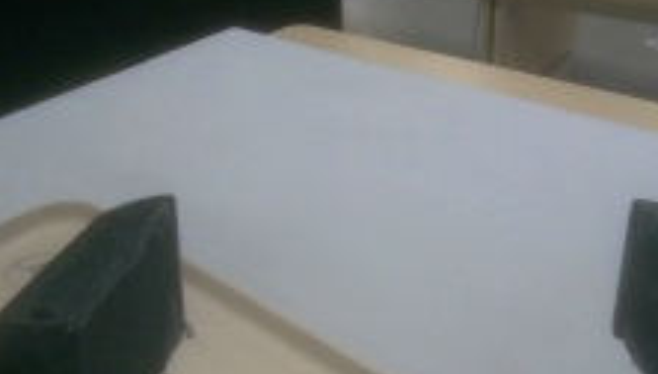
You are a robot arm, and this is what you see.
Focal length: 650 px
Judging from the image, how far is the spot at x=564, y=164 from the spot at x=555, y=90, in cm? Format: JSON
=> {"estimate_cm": 15.4}
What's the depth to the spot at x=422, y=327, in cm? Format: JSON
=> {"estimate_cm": 31.9}
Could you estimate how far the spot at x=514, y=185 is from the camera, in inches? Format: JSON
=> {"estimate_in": 16.7}
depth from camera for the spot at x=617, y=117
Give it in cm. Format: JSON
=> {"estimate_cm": 52.0}
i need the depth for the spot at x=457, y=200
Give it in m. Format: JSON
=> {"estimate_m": 0.414}
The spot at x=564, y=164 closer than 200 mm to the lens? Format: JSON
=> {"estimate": false}
